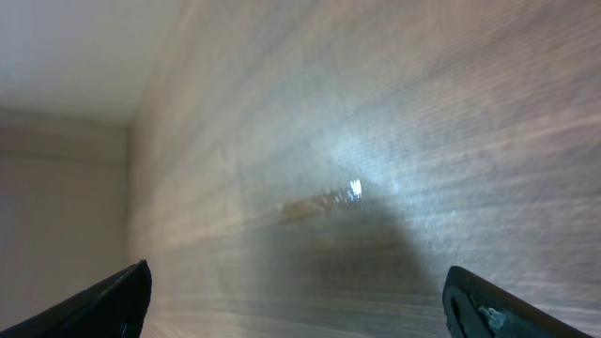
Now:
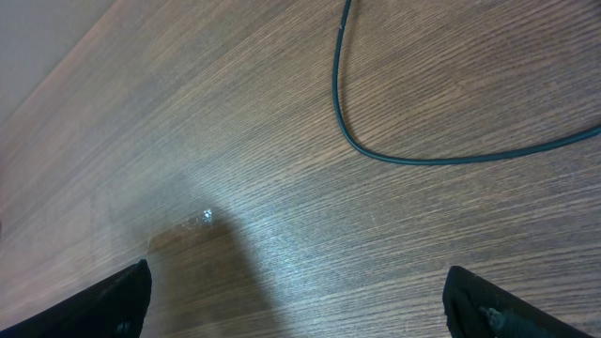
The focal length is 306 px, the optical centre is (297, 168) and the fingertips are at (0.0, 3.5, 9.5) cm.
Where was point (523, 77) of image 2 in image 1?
out of view
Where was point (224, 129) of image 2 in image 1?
[385, 65]
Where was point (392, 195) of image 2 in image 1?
out of view
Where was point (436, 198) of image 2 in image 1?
out of view
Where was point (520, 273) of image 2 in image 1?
out of view
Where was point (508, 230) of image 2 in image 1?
out of view
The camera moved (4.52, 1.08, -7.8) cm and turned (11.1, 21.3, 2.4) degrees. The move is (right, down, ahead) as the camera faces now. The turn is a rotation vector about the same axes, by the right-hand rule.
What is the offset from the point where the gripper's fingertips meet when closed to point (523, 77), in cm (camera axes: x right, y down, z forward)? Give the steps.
In image 1: out of view, so can't triangulate
Depth by eye: about 16.6 cm
Right of the camera: about 12.4 cm
Down from the camera: about -5.0 cm
From the fingertips = (right, down, depth) - fingertips = (12.4, -5.0, 16.6) - (0.0, 3.5, 9.5) = (12.4, -8.5, 7.1) cm
Between the fingers? no
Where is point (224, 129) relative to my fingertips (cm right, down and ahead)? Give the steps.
In image 1: (385, 65)
Lens distortion: small
Without the rotation = (385, 65) rotated by (-11.1, -21.3, -2.4) degrees = (264, 129)
Parallax in x = 264 - 224 = 40 px
Pixels from centre = 264 - 297 = -33 px
Depth = (focal length * move right - pixels from centre * move ahead) / parallax = (306 * 4.52 - (-33) * (-7.8)) / 40 = (1383.12 - 257.4) / 40 = 1125.72 / 40 = 28.1 cm
Right of the camera = (x - centre x) * depth / focal length = (224 - 297) * 28.1 / 306 = -6.7 cm
Down from the camera = (y - centre y) * depth / focal length = (129 - 168) * 28.1 / 306 = -3.6 cm
From the fingertips = (right, down, depth) - fingertips = (-6.7, -3.6, 28.1) - (0.0, 3.5, 9.5) = (-6.7, -7.1, 18.6) cm
Between the fingers? no
